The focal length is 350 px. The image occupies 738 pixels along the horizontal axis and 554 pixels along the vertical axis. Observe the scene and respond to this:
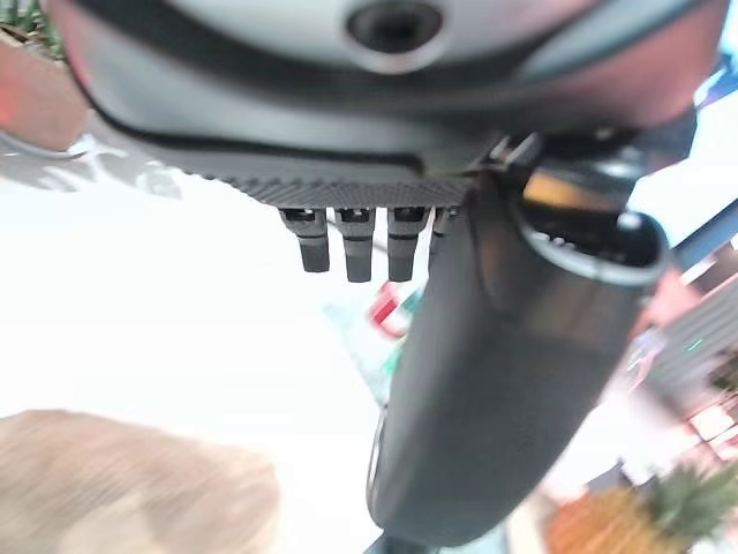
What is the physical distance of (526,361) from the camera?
0.068m

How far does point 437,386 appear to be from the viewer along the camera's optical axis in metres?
0.084

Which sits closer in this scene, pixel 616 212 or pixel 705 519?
pixel 616 212

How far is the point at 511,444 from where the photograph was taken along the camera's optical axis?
80 mm

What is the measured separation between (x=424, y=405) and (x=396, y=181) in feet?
0.179

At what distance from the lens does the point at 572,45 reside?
0.044 m

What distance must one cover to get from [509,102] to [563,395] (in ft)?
0.182

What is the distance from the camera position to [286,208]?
0.320 ft

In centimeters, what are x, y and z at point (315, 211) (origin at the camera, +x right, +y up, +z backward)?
(-2.2, 2.7, -11.2)

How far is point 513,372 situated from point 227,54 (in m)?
0.071

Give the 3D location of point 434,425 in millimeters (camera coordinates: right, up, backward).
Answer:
(13, -33, -87)

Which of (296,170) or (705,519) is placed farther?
(705,519)

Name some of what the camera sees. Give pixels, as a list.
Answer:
- cloth [128, 486]

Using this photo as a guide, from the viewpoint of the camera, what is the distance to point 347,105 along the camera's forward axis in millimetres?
54

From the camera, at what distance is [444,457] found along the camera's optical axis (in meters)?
0.089

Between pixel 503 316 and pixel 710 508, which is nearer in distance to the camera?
pixel 503 316

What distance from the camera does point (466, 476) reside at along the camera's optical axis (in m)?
0.088
